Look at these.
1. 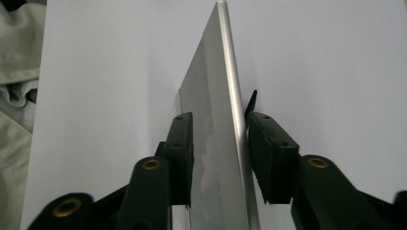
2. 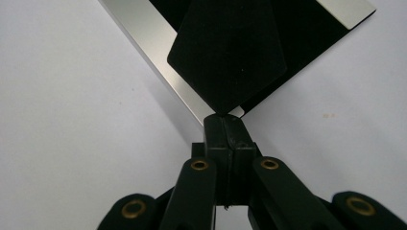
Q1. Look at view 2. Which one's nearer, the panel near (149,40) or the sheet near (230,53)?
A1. sheet

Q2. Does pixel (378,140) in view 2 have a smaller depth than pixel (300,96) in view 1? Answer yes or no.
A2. yes

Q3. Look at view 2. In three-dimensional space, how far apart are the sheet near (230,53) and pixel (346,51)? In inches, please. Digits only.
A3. 4.9

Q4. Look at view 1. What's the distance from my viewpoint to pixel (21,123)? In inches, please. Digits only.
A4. 10.8

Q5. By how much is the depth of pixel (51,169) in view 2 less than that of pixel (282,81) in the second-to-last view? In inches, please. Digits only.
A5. 4.7

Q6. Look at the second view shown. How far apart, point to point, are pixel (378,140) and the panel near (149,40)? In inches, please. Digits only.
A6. 7.1

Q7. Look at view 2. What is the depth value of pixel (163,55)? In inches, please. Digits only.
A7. 6.2

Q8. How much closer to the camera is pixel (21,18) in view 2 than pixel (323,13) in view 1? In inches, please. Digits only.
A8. 4.5

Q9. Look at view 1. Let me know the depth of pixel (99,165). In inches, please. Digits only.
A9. 9.3

